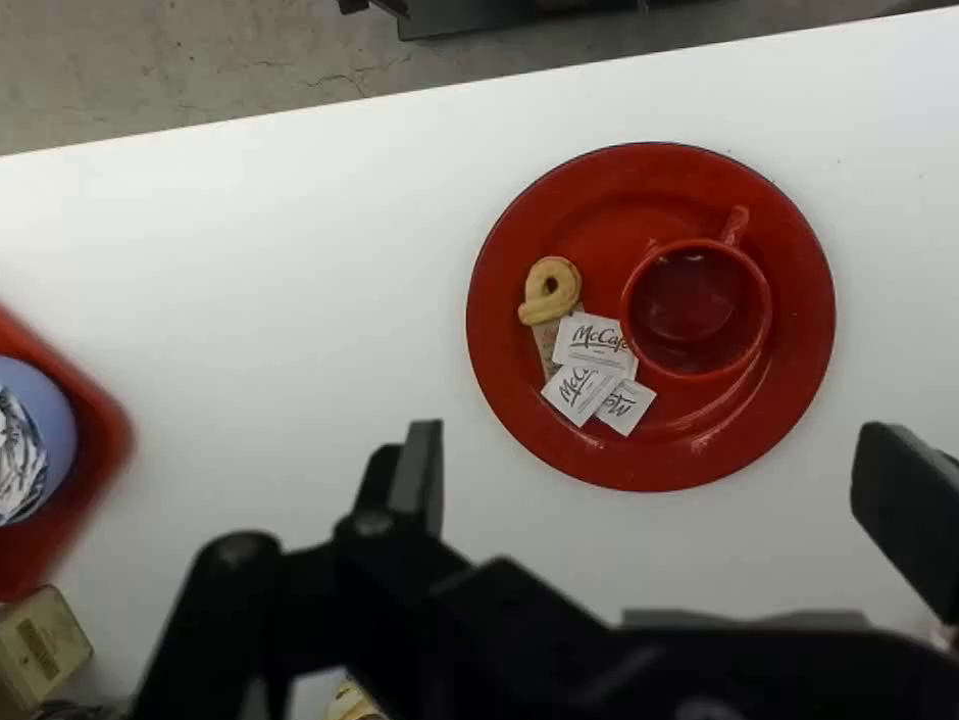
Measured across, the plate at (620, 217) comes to 10.6 inches.
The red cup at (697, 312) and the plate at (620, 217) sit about 3.5 inches from each other.
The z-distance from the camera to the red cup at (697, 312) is 21.4 inches.
